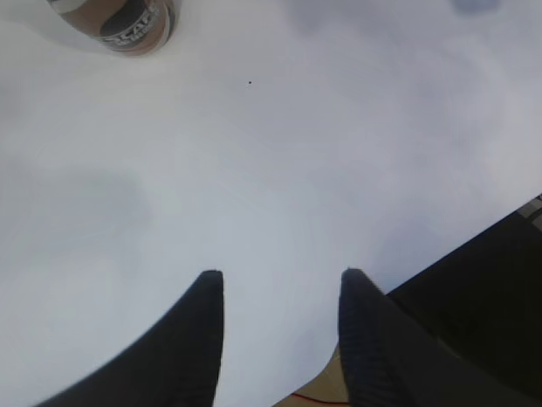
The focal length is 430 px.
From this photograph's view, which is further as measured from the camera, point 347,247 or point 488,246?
point 488,246

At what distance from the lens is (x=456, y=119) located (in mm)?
318

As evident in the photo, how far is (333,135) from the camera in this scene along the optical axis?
12.61 inches

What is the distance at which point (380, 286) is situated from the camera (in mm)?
337

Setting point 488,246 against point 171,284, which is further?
point 488,246

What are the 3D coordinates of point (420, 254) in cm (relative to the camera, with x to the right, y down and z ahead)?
(11.5, 3.9, 33.3)

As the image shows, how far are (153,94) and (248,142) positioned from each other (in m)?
0.078

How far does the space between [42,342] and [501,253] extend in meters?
0.532

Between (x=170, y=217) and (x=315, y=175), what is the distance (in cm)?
11.5

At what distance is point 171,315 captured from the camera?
0.093m

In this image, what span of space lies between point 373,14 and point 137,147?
0.652 feet

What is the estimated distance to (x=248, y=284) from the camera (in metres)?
0.337

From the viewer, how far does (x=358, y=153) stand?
0.322 m

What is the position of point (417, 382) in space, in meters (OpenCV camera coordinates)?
(0.023, 0.028, 0.069)

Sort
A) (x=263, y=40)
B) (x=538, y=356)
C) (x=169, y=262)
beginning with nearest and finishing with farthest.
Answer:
(x=263, y=40) → (x=169, y=262) → (x=538, y=356)

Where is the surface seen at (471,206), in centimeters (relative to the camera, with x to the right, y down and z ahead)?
(15.3, 0.2, 32.8)

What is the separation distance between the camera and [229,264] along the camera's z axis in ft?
1.099

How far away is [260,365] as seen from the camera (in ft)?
1.136

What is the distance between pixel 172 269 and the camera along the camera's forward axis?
33.6 cm

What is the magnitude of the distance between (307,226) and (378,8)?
0.168 metres

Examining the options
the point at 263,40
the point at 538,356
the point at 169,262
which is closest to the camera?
the point at 263,40

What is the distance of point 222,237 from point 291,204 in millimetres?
59
